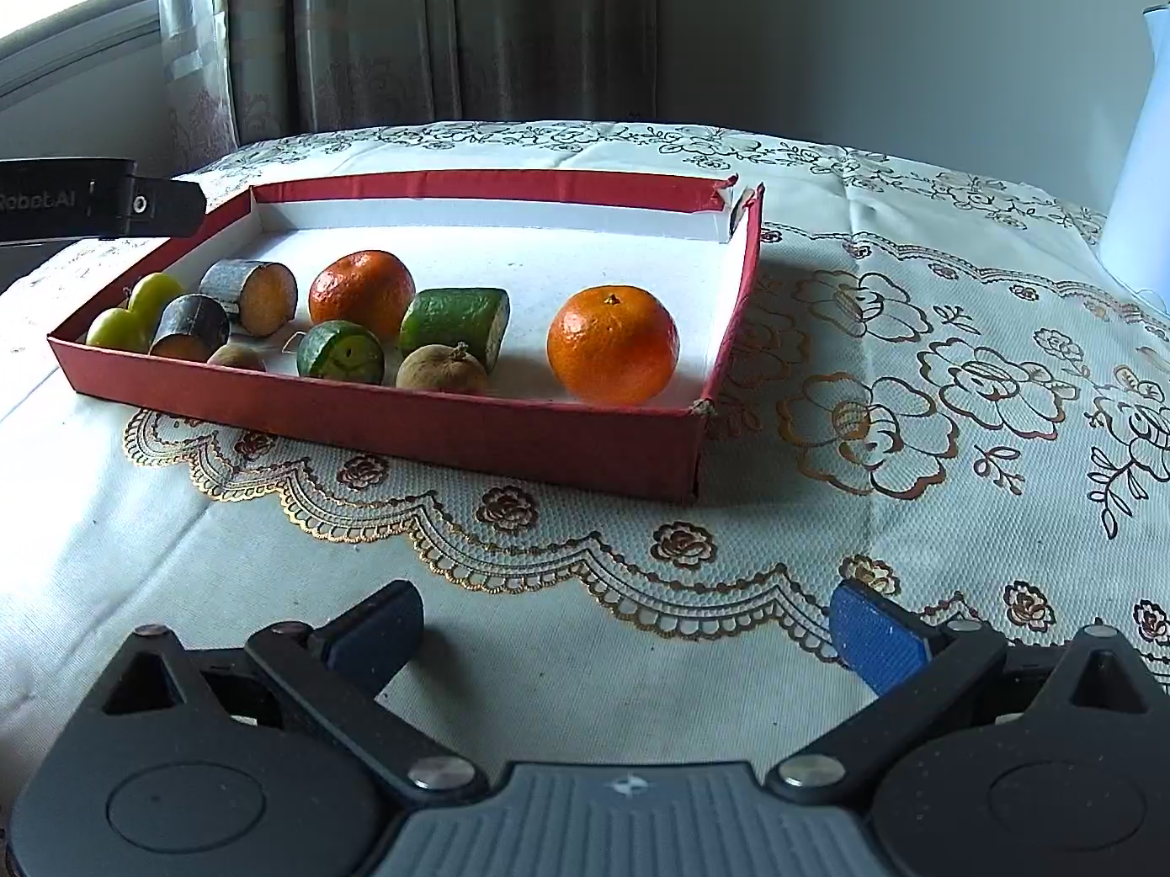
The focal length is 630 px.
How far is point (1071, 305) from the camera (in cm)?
30.1
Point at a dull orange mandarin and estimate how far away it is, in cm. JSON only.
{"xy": [363, 287], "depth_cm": 23.0}
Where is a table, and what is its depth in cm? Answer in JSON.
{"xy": [929, 416], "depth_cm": 21.7}
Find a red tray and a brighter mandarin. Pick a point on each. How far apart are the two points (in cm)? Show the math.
Red tray: pixel (433, 424), depth ≈ 18.0 cm
Brighter mandarin: pixel (614, 344), depth ≈ 19.7 cm
Offset across the image ≈ 5.9 cm
Depth offset = 19.7 - 18.0 = 1.7 cm
Straight-line distance = √(offset across the image² + depth offset²) = √(5.9² + 1.7²) = 6.1 cm
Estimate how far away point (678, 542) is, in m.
0.173
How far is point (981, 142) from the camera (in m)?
0.838
